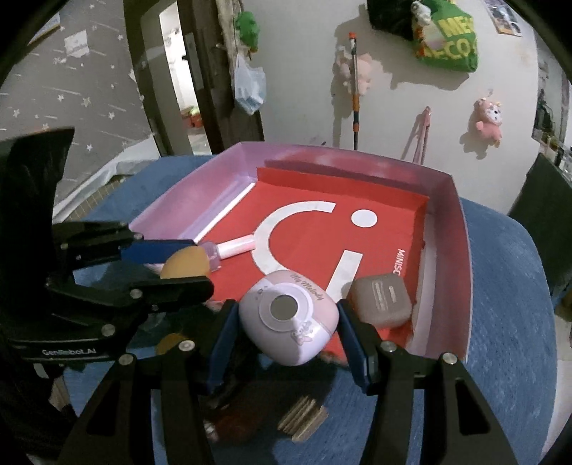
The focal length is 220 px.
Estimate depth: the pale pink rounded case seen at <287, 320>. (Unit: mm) 101 mm
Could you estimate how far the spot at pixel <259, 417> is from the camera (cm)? 12.7 cm
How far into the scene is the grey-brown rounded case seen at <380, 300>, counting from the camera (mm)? 162 mm
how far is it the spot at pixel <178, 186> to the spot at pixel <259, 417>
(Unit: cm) 26.9 cm
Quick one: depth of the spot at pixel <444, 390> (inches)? 1.8 in
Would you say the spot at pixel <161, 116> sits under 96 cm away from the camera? No
